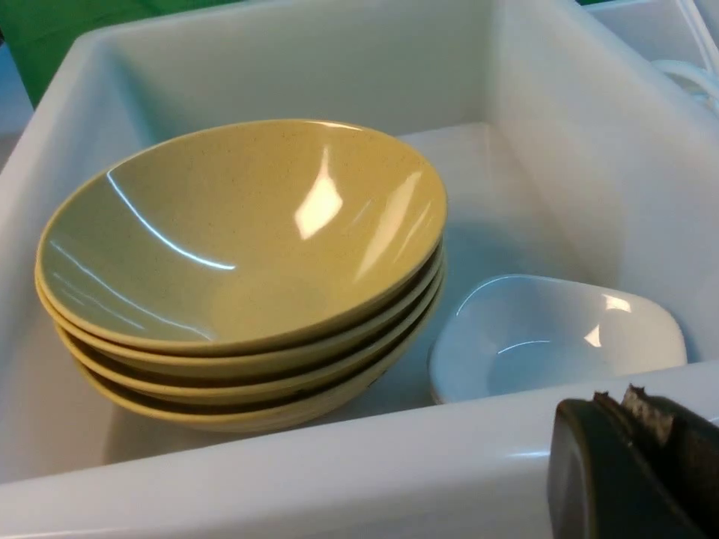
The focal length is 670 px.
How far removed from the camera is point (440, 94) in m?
0.660

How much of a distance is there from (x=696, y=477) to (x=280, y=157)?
0.408 metres

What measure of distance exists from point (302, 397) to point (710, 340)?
211mm

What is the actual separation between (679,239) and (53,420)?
34.8 centimetres

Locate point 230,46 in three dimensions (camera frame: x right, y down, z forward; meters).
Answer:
(-0.118, -0.205, 0.622)

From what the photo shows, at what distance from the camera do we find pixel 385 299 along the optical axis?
1.024 ft

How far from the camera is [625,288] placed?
0.436 m

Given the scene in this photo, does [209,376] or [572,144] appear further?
[572,144]

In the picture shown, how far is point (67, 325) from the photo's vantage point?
0.315 meters

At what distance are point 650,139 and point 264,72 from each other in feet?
1.230

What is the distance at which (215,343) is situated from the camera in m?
0.282

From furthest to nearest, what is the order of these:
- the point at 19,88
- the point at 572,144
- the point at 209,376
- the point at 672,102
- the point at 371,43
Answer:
the point at 19,88, the point at 371,43, the point at 572,144, the point at 672,102, the point at 209,376

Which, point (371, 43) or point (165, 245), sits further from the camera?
point (371, 43)

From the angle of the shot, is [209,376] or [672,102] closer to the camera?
[209,376]

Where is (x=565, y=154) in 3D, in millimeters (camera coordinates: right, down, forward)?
(153, -85, 505)

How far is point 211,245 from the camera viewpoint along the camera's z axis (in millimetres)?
462

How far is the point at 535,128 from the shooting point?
1.823ft

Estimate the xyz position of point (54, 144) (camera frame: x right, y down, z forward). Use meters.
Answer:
(-0.204, -0.083, 0.454)

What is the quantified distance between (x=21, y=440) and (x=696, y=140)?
1.199 ft

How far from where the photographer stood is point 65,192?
442mm

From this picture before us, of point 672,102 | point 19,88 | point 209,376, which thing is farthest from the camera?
point 19,88

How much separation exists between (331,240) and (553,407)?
0.267m

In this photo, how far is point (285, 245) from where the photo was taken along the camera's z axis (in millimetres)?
472
